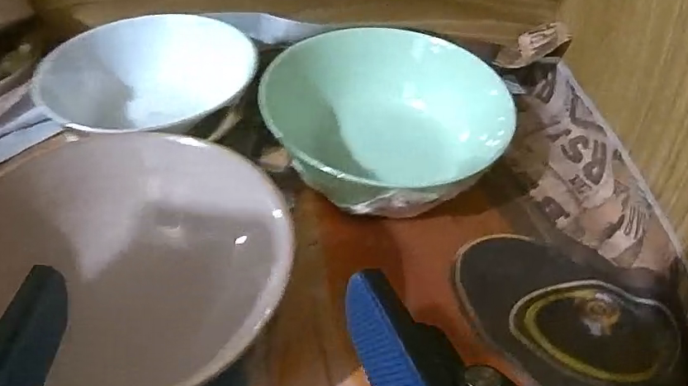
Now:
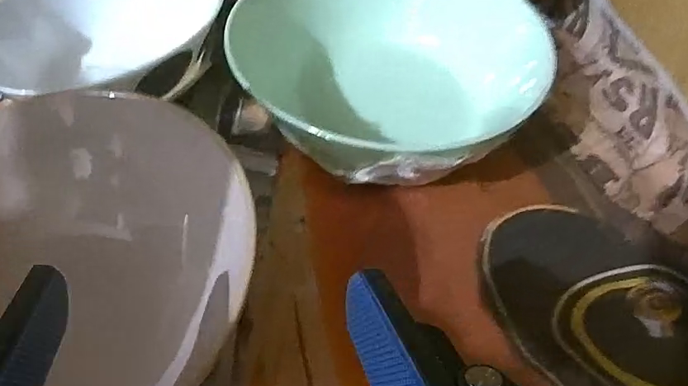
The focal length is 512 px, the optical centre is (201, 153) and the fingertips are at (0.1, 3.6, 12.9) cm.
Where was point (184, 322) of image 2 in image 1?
[231, 309]
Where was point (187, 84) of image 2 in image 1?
[223, 131]
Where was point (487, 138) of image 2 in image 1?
[459, 180]
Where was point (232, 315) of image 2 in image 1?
[267, 309]
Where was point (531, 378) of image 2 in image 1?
[508, 369]
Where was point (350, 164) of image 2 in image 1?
[353, 199]
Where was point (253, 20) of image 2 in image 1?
[281, 80]
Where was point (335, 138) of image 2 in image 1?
[344, 176]
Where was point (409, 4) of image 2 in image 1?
[402, 73]
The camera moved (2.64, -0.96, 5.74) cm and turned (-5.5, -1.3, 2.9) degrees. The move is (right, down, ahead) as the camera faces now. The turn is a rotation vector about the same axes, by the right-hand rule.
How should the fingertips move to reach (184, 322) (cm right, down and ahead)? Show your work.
Same point in image 1: (231, 309)
Lens distortion: small
Corrected for the turn = (231, 309) rotated by (5.5, 1.3, -2.9) degrees = (248, 255)
Disparity in y = 255 − 322 = -67 px
Pixels from centre = 255 − 153 = 102 px
Depth = (focal length × move down − pixels from centre × move ahead) / disparity = (512 × (-0.96) − 102 × 5.74) / (-67) = (-491.52 − 585.48) / (-67) = -1077 / (-67) = 16.1 cm
Right of the camera ≈ -0.6 cm
Down from the camera ≈ 5.6 cm
Offset = (right, down, depth) − fingertips = (-0.6, 5.6, 16.1) − (0.1, 3.6, 12.9) = (-0.7, 2.0, 3.2) cm
Between the fingers? no
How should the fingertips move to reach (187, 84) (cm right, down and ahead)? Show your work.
Same point in image 1: (223, 131)
Lens distortion: small
Corrected for the turn = (223, 131) rotated by (5.5, 1.3, -2.9) degrees = (232, 80)
Disparity in x = 232 − 187 = 45 px
Pixels from centre = 232 − 201 = 31 px
Depth = (focal length × move right − pixels from centre × move ahead) / disparity = (512 × 2.64 − 31 × 5.74) / 45 = (1351.68 − 177.94) / 45 = 1173.74 / 45 = 26.1 cm
Right of the camera = (x − centre x) × depth / focal length = (187 − 201) × 26.1 / 512 = -0.7 cm
Down from the camera = (y − centre y) × depth / focal length = (84 − 153) × 26.1 / 512 = -3.5 cm
Offset = (right, down, depth) − fingertips = (-0.7, -3.5, 26.1) − (0.1, 3.6, 12.9) = (-0.8, -7.1, 13.2) cm
Between the fingers? no
